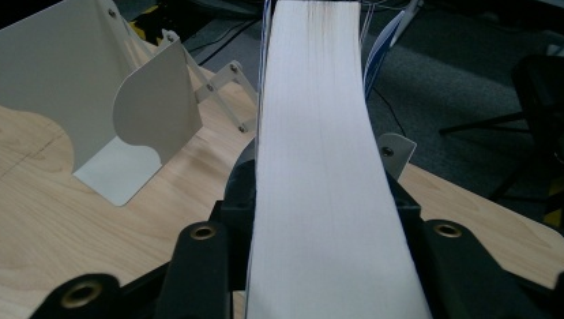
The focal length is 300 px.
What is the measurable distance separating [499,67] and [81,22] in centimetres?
181.0

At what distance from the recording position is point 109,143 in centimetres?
39.7

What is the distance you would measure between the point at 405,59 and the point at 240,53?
84.8 cm

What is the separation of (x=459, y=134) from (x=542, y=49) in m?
0.873

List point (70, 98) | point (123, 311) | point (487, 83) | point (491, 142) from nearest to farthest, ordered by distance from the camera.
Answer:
point (123, 311)
point (70, 98)
point (491, 142)
point (487, 83)

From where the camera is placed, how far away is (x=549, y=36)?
1.660 m

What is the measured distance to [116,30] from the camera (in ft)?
1.041

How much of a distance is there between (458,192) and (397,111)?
1.012 m

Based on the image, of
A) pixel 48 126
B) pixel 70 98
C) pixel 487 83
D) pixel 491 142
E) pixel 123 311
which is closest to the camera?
pixel 123 311

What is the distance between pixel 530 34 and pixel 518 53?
0.731 ft

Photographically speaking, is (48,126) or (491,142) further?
(491,142)

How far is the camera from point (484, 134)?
4.154 feet

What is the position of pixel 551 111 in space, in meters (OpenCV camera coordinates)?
(0.666, -0.120, 0.730)

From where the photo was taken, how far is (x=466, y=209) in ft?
1.222

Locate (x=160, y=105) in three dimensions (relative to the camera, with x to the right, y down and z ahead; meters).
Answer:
(-0.126, -0.056, 0.306)

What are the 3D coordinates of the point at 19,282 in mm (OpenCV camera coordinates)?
(-272, 128, 305)

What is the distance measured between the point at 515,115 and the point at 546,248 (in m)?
0.652

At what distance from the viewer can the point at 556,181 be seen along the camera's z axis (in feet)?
3.750

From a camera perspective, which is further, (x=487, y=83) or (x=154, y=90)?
(x=487, y=83)

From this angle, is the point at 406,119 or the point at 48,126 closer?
the point at 48,126

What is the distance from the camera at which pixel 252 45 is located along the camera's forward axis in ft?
5.206

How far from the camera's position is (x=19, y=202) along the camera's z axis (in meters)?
0.350

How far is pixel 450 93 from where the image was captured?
4.562 feet
